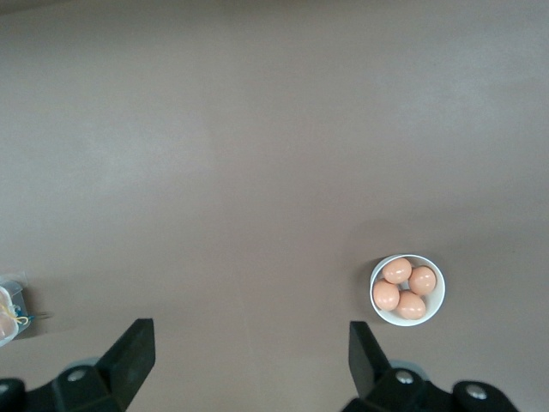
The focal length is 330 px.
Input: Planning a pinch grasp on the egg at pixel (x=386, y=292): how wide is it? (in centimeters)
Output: 3.9 cm
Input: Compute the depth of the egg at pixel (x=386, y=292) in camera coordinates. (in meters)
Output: 0.518 m
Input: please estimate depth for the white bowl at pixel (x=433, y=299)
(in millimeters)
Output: 534 mm
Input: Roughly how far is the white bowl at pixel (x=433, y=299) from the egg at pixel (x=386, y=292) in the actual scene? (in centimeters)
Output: 8.5 cm
